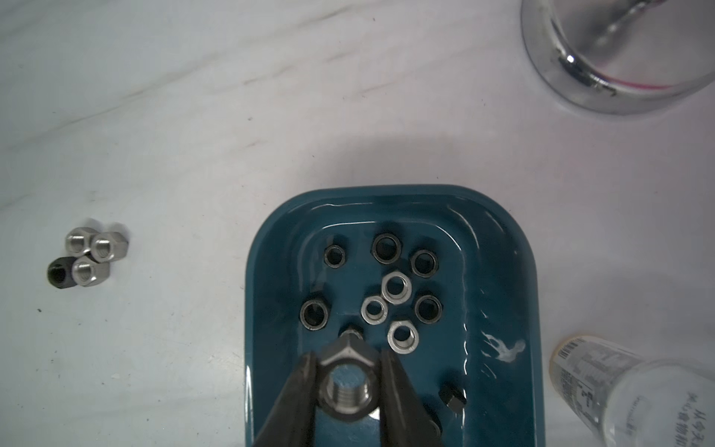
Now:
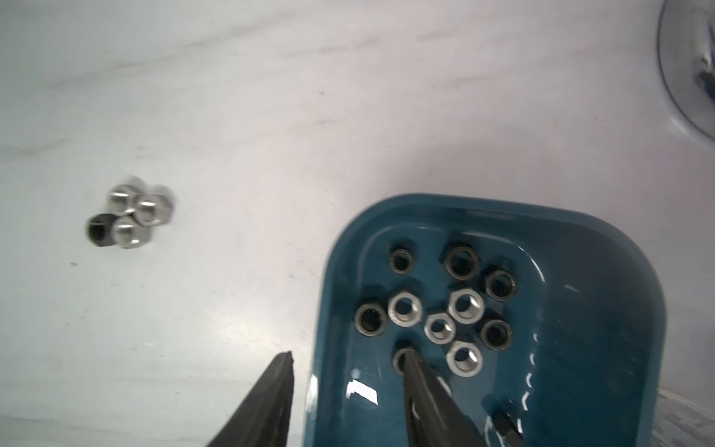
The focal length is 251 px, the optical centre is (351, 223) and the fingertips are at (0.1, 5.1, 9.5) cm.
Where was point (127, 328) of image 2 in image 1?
[93, 363]
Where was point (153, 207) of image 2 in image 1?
[108, 243]
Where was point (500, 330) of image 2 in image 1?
[432, 305]
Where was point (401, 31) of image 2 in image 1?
[311, 57]
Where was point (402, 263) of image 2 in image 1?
[336, 257]
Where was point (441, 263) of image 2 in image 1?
[371, 252]
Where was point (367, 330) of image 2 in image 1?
[311, 325]
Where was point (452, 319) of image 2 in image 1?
[384, 300]
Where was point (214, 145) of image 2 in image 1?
[160, 180]
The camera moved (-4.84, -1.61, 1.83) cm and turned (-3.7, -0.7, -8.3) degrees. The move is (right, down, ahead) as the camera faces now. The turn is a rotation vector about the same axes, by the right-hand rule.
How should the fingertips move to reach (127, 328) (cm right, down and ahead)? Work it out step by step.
In image 1: (93, 363)
Lens distortion: small
Without the rotation = (93, 363) rotated by (3.7, 0.7, 8.3) degrees = (91, 305)
Shift in x = 91 − 127 = -36 px
Pixels from centre = 91 − 351 = -260 px
Depth = (focal length × move right − pixels from centre × move ahead) / shift = (251 × (-4.84) − (-260) × 1.83) / (-36) = (-1214.84 − (-475.8)) / (-36) = -739.04 / (-36) = 20.5 cm
Right of the camera ≈ -18.4 cm
Down from the camera ≈ 8.0 cm
From the fingertips = (right, down, depth) − fingertips = (-18.4, 8.0, 20.5) − (0.1, 5.1, 9.5) = (-18.5, 2.9, 11.0) cm
Would the fingertips close on that exact spot? no
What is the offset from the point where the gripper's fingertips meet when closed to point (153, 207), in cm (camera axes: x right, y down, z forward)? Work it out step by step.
In image 1: (108, 243)
Lens distortion: small
Without the rotation = (108, 243) rotated by (3.7, 0.7, 8.3) degrees = (114, 192)
Shift in x = 114 − 153 = -39 px
Pixels from centre = 114 − 351 = -237 px
Depth = (focal length × move right − pixels from centre × move ahead) / shift = (251 × (-4.84) − (-237) × 1.83) / (-39) = (-1214.84 − (-433.71)) / (-39) = -781.13 / (-39) = 20.0 cm
Right of the camera = (x − centre x) × depth / focal length = (153 − 351) × 20.0 / 251 = -15.8 cm
Down from the camera = (y − centre y) × depth / focal length = (207 − 223) × 20.0 / 251 = -1.3 cm
From the fingertips = (right, down, depth) − fingertips = (-15.8, -1.3, 20.0) − (0.1, 5.1, 9.5) = (-15.9, -6.4, 10.5) cm
Would the fingertips close on that exact spot? no
